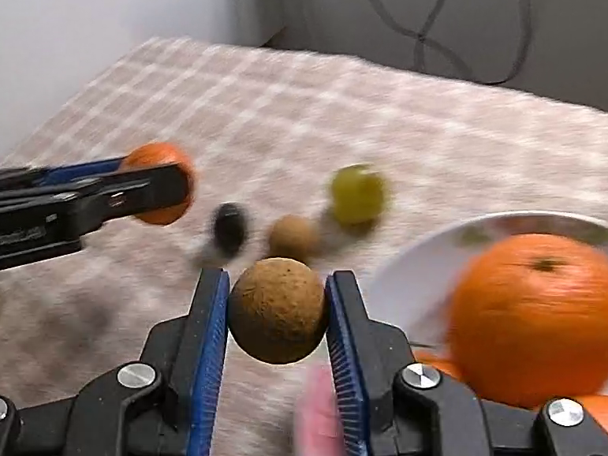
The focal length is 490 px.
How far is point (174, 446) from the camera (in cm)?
6.6
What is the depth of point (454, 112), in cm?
32.0
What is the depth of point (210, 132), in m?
0.360
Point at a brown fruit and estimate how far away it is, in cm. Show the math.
Position in the image: (278, 294)
Edges: (276, 258), (276, 364)
Apparent span = 364 - 258 = 106 px
Physical span ~ 2.6 cm
Depth = focal length * physical span / apparent span = 490 * 2.6 / 106 = 12.0 cm
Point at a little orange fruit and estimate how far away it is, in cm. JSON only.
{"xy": [542, 312], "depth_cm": 13.2}
